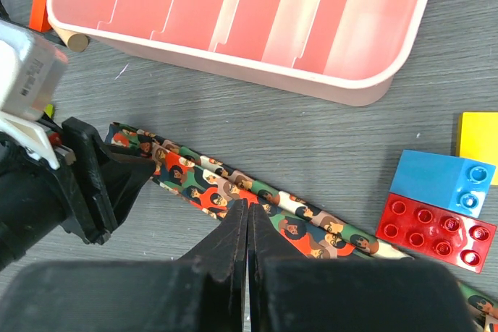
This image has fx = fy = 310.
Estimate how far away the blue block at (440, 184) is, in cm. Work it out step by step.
Real size ≈ 3.1 cm
Edge pixels: (434, 205), (449, 156)
Size in the image = sqrt((449 - 434)^2 + (205 - 156)^2) = 51 px
Depth = focal length * real size / size in the image = 310 * 3.1 / 51 = 18.8 cm
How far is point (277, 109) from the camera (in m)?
0.28
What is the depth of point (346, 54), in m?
0.26
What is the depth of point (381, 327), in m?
0.03
